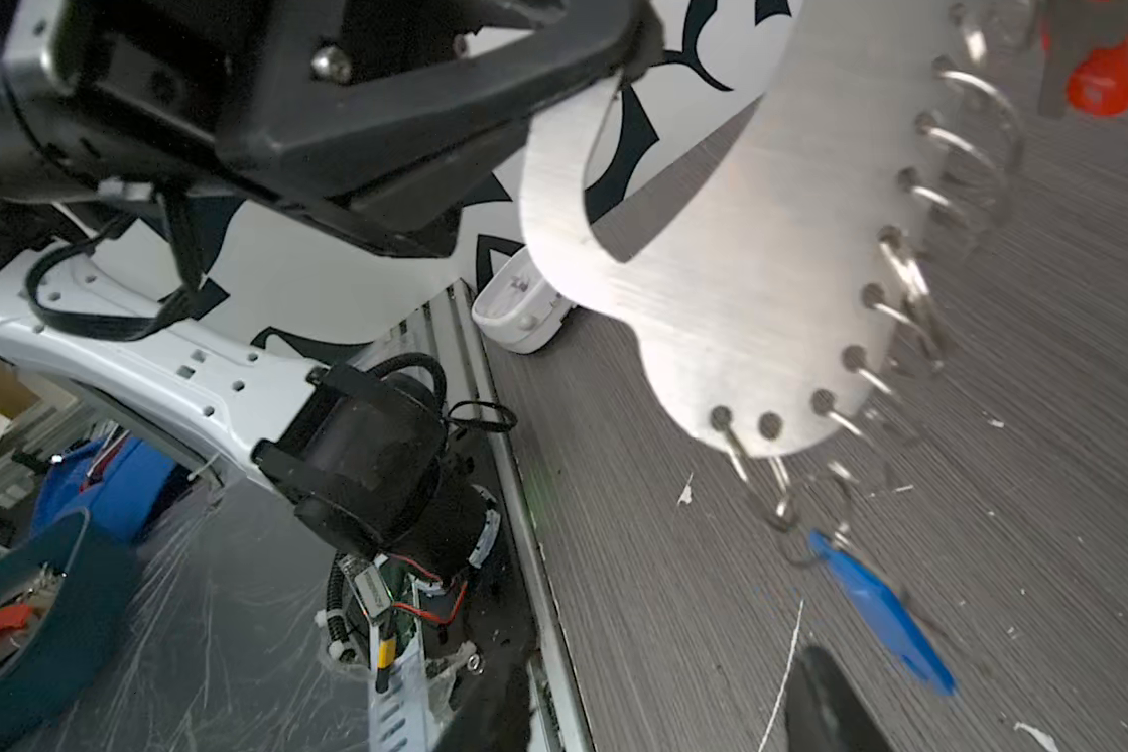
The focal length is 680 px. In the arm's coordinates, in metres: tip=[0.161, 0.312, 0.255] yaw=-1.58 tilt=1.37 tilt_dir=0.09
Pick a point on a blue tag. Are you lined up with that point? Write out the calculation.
Blue tag: pixel (880, 613)
Where the gripper would land if it went straight down: below the picture
Gap right in the picture ≈ 0.000 m
Gap up in the picture ≈ 0.106 m
Picture right, in the arm's axes = (cos(yaw), sin(yaw)) = (cos(-1.58), sin(-1.58)) = (-0.009, -1.000)
Picture up, in the arm's axes = (-sin(yaw), cos(yaw)) = (1.000, -0.009)
Move = gap right * picture right + gap up * picture up = 0.000 * (-0.009, -1.000) + 0.106 * (1.000, -0.009) = (0.106, -0.001) m
Target = tip + move = (0.161, 0.312) + (0.106, -0.001) = (0.267, 0.311) m
Distance to move = sqrt(0.106^2 + (-0.001)^2) = 0.106 m
Lined up (within 0.02 m)? 0.106 >= 0.02, so no
